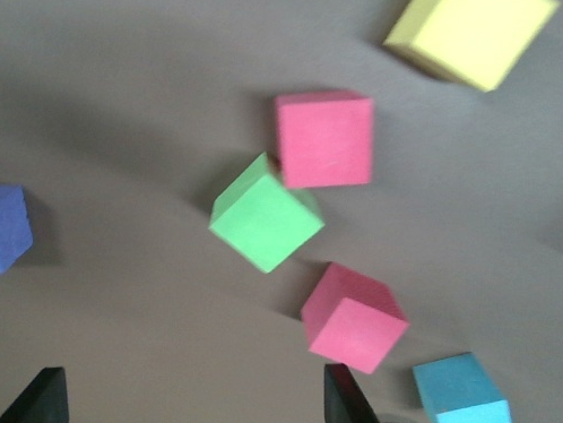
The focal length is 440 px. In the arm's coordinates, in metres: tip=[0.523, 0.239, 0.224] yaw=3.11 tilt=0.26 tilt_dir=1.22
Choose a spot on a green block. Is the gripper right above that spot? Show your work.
Green block: at (263, 219)
Going straight down, the gripper lands at: (227, 209)
Error right in the picture ~ 0.027 m
Error up in the picture ~ -0.008 m
Picture right, in the arm's axes = (cos(yaw), sin(yaw)) = (cos(3.11), sin(3.11)) = (-1.000, 0.032)
Picture up, in the arm's axes = (-sin(yaw), cos(yaw)) = (-0.032, -1.000)
Move = error right * picture right + error up * picture up = 0.027 * (-1.000, 0.032) + (-0.008) * (-0.032, -1.000) = (-0.027, 0.009) m
Goal = tip + move = (0.523, 0.239) + (-0.027, 0.009) = (0.496, 0.248) m
Length of the move = sqrt((-0.027)**2 + 0.009**2) = 0.028 m
Lined up (within 0.02 m)? 0.028 >= 0.02, so no
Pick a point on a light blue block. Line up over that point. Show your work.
Light blue block: at (467, 409)
Going straight down, the gripper lands at: (227, 209)
Error right in the picture ~ 0.208 m
Error up in the picture ~ -0.184 m
Picture right, in the arm's axes = (cos(yaw), sin(yaw)) = (cos(3.11), sin(3.11)) = (-1.000, 0.032)
Picture up, in the arm's axes = (-sin(yaw), cos(yaw)) = (-0.032, -1.000)
Move = error right * picture right + error up * picture up = 0.208 * (-1.000, 0.032) + (-0.184) * (-0.032, -1.000) = (-0.202, 0.191) m
Goal = tip + move = (0.523, 0.239) + (-0.202, 0.191) = (0.321, 0.430) m
Length of the move = sqrt((-0.202)**2 + 0.191**2) = 0.278 m
Lined up before the move (within 0.02 m)? 0.278 >= 0.02, so no
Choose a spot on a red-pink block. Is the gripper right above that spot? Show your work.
Red-pink block: at (354, 321)
Going straight down, the gripper lands at: (227, 209)
Error right in the picture ~ 0.102 m
Error up in the picture ~ -0.096 m
Picture right, in the arm's axes = (cos(yaw), sin(yaw)) = (cos(3.11), sin(3.11)) = (-1.000, 0.032)
Picture up, in the arm's axes = (-sin(yaw), cos(yaw)) = (-0.032, -1.000)
Move = error right * picture right + error up * picture up = 0.102 * (-1.000, 0.032) + (-0.096) * (-0.032, -1.000) = (-0.099, 0.099) m
Goal = tip + move = (0.523, 0.239) + (-0.099, 0.099) = (0.424, 0.338) m
Length of the move = sqrt((-0.099)**2 + 0.099**2) = 0.140 m
Lined up (within 0.02 m)? 0.140 >= 0.02, so no
